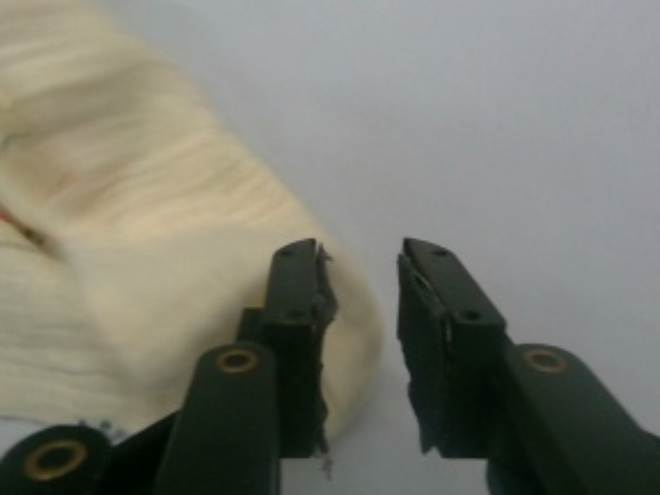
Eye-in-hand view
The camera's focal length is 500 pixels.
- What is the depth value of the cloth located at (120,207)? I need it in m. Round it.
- 0.17 m.
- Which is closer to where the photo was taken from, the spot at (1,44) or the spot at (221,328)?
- The spot at (221,328).
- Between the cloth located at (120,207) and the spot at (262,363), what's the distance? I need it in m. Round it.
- 0.12 m.
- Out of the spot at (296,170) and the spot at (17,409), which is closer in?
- The spot at (17,409).
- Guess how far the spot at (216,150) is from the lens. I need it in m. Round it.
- 0.18 m.
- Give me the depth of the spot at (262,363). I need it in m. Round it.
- 0.07 m.
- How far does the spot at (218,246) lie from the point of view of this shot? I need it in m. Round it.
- 0.16 m.
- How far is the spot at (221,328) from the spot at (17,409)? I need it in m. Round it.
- 0.06 m.
